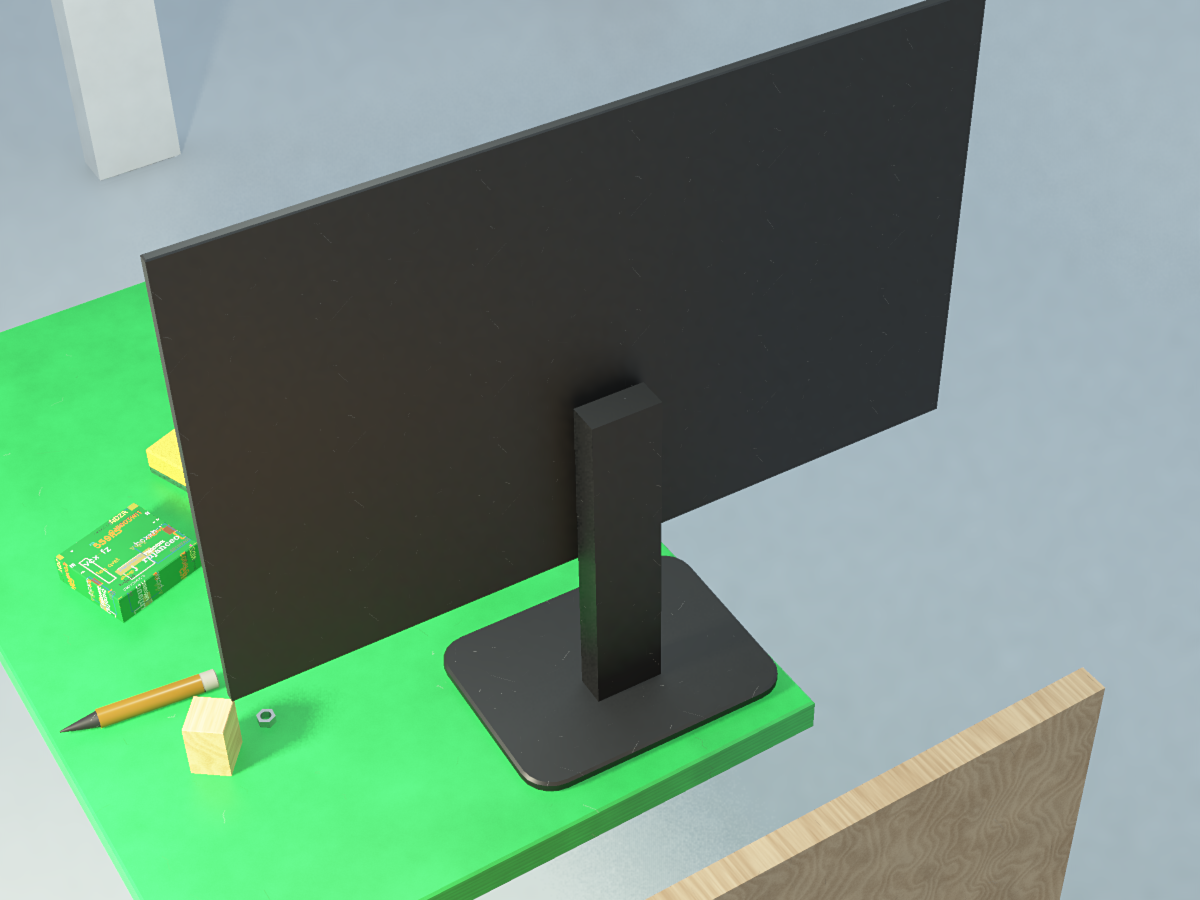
Question: Length of the straight line joining the marker at pixel 147,701 and the monitor at pixel 568,376? [cm] Answer in a sentence.
Answer: The marker at pixel 147,701 and the monitor at pixel 568,376 are 44 centimetres apart.

Question: How far does the camera sit from the marker at pixel 147,701? [cm] Answer in a sentence.
Answer: From the viewpoint of this photo, the marker at pixel 147,701 is 156 centimetres away.

Question: Which is the more distant of the monitor at pixel 568,376 and point 1142,873? Answer in a sentence.
Answer: Between the monitor at pixel 568,376 and point 1142,873, the one lying at greater depth is point 1142,873.

Question: Need depth of the nut at pixel 266,722 from the camera. [cm] Answer in a sentence.
Answer: The camera is separated from the nut at pixel 266,722 by 155 centimetres.

Question: which is nearer, point 713,585 or the block at pixel 212,736
Answer in a sentence.
Answer: Comparing point 713,585 and the block at pixel 212,736, the smaller distance from the camera belongs to the block at pixel 212,736.

Question: From this vantage point, how far off is point 648,630? [cm] Answer in a sentence.
Answer: In this image, the depth of point 648,630 is roughly 154 centimetres.

